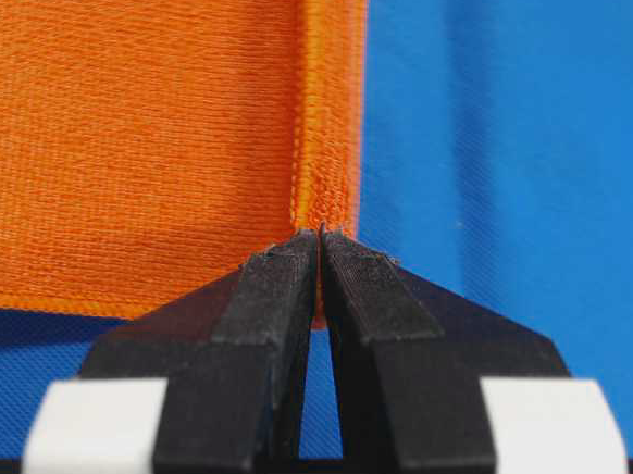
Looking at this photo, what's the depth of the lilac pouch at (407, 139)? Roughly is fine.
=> I'd need a view that shows the lilac pouch, and this one doesn't.
What's the z-distance of the spot at (557, 299) from the camera? Roughly is fine.
=> 21 cm
Give me the depth of the towel at (124, 132). Roughly is fine.
=> 19 cm
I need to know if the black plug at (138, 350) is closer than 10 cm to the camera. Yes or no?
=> I don't see any black plug in this image.
